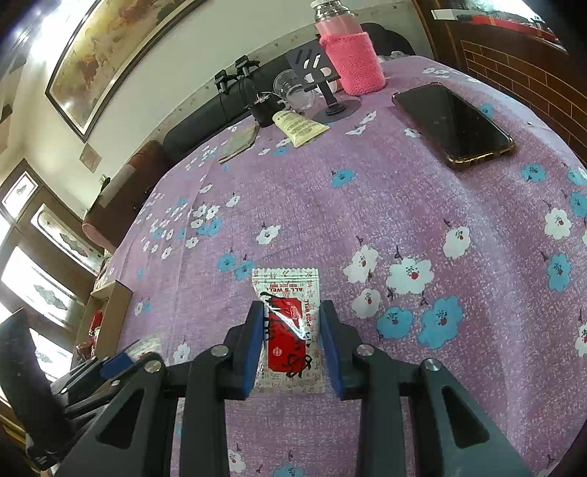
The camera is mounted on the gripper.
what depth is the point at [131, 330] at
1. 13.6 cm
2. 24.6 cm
2
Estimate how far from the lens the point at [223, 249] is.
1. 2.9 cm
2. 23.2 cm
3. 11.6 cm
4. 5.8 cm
2
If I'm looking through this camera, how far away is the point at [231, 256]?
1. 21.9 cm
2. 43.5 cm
1
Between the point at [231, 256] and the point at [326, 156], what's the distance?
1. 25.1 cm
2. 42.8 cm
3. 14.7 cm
3
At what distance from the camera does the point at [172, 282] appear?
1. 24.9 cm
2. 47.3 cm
1
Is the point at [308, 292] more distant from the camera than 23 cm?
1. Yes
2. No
2
